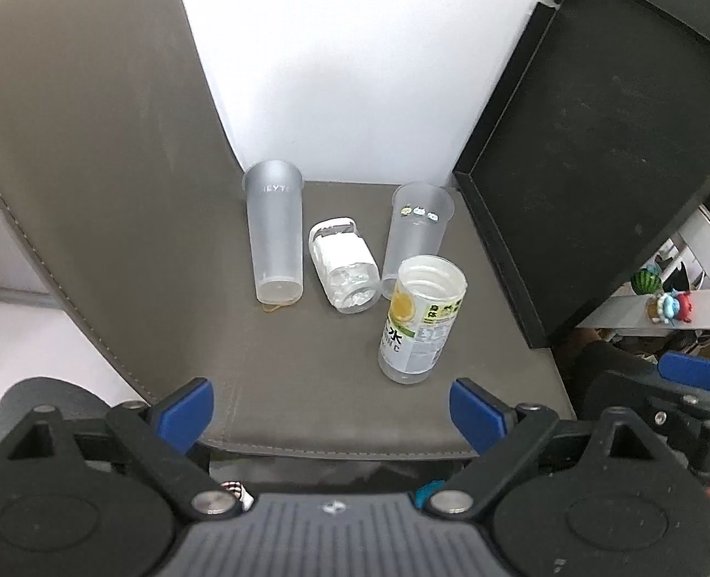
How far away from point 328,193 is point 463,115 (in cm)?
24.4

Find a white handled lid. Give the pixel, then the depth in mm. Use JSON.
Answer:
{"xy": [341, 263], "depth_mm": 433}

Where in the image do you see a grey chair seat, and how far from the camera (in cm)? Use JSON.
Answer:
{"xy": [316, 359], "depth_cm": 41.2}

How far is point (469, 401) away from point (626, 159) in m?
0.384

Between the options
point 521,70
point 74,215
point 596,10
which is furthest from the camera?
point 521,70

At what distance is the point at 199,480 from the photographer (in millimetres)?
65

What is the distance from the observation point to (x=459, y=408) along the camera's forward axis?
0.414 feet

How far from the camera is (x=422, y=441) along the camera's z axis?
1.220ft

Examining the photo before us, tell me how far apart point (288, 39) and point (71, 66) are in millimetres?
337

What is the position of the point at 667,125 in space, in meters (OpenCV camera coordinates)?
(0.308, -0.161, 0.285)

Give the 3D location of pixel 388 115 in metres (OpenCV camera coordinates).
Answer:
(0.051, -0.258, 0.567)

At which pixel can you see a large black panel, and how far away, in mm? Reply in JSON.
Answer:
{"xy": [600, 168], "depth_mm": 387}

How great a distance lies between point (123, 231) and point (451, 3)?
18.46 inches

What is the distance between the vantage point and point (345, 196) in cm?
59.4

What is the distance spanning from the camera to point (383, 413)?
0.386 meters

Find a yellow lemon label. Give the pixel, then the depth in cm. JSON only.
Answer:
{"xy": [420, 324], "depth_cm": 33.8}

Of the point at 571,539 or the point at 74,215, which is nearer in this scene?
the point at 571,539

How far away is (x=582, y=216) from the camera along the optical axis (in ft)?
1.375

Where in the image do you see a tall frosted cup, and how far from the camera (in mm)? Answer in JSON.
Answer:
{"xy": [276, 239], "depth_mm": 452}

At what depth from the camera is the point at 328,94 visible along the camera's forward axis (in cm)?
53.0

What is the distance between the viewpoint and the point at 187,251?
1.218 ft

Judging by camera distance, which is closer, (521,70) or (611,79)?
(611,79)
